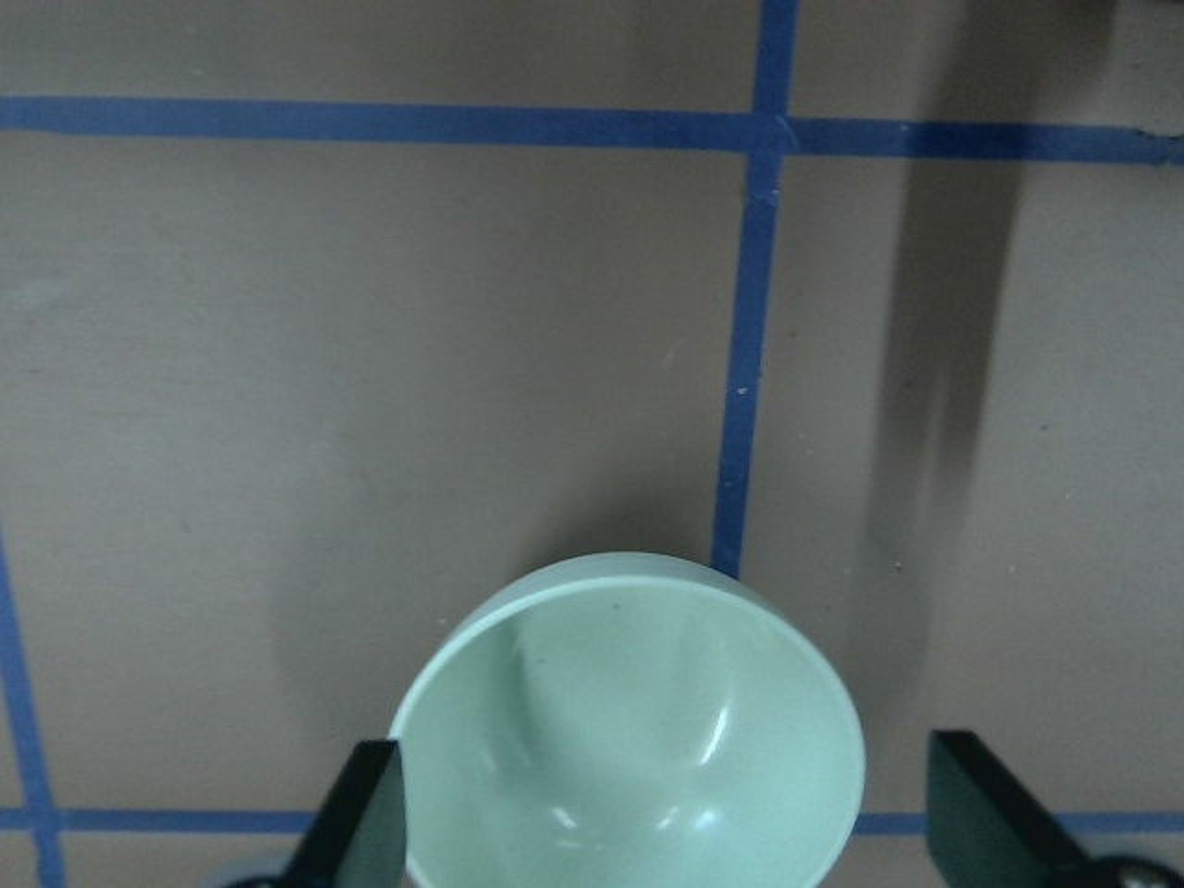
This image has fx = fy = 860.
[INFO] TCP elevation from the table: 118 mm
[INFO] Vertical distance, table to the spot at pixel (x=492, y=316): 0 mm
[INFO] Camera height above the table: 251 mm
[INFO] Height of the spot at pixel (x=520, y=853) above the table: 33 mm
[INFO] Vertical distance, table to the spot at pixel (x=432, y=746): 38 mm
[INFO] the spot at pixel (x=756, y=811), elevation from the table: 35 mm
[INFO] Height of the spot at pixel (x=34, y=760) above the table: 0 mm
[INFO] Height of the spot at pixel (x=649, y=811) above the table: 16 mm
